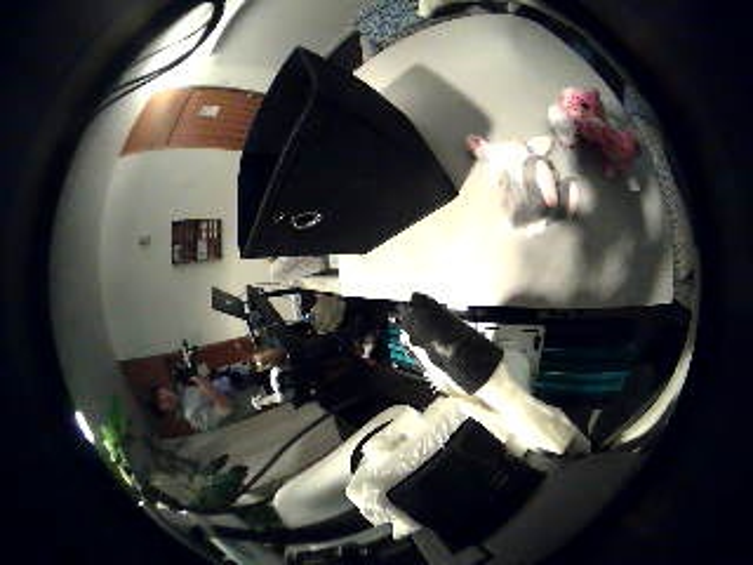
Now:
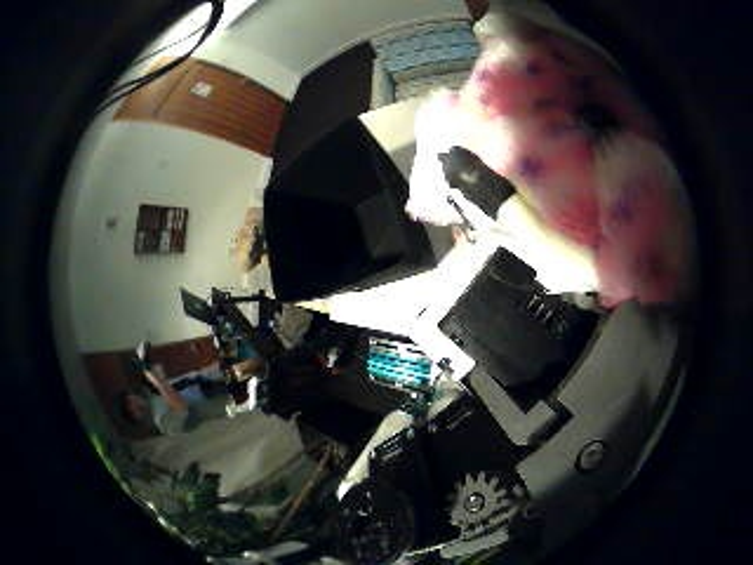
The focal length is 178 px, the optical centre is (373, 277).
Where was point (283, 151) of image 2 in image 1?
hidden
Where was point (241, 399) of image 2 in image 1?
[269, 391]
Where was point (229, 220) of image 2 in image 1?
hidden
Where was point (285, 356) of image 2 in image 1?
[309, 344]
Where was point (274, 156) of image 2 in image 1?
hidden
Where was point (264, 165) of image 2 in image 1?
hidden
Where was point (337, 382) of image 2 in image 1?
[378, 374]
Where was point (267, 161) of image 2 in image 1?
hidden
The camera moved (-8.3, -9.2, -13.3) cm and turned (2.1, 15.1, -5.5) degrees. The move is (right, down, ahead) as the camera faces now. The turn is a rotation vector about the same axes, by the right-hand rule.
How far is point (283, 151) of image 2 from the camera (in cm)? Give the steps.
In image 1: hidden, so can't triangulate
Estimated depth ≈ 205.7 cm
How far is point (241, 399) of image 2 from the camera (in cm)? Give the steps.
In image 1: (269, 391)
Lens distortion: too large to triangulate
Estimated depth ≈ 83.9 cm
